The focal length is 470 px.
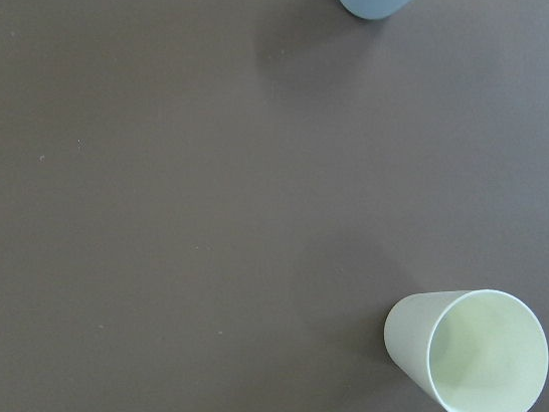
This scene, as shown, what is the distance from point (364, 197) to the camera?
1.051ft

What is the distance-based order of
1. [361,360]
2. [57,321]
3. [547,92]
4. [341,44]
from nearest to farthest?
[57,321] → [361,360] → [341,44] → [547,92]

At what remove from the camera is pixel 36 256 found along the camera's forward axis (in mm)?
283

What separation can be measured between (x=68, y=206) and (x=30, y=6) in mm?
130

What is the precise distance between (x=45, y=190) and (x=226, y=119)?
121mm

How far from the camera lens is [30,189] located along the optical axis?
28.6cm

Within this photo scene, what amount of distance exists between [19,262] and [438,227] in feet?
0.893

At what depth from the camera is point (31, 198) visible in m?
0.285

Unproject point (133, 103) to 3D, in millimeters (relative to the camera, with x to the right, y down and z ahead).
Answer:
(-91, -66, 301)

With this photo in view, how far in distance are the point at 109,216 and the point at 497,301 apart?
0.237 metres

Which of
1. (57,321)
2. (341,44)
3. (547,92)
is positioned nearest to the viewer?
(57,321)

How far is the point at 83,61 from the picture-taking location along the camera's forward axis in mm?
299

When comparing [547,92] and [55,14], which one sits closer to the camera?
[55,14]

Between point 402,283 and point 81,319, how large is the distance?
0.680 feet

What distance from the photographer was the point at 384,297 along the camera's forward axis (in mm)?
315

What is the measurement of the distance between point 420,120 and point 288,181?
10.7 cm

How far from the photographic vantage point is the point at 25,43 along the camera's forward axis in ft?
0.965

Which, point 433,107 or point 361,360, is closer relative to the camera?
point 361,360

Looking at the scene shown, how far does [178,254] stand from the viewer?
296 millimetres

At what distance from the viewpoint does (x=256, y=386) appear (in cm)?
29.6

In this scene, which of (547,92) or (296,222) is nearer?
(296,222)

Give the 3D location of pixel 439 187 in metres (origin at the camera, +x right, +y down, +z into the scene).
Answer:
(0.117, -0.013, 0.330)

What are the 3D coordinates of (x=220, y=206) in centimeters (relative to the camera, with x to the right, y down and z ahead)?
(-3.5, 0.0, 30.4)
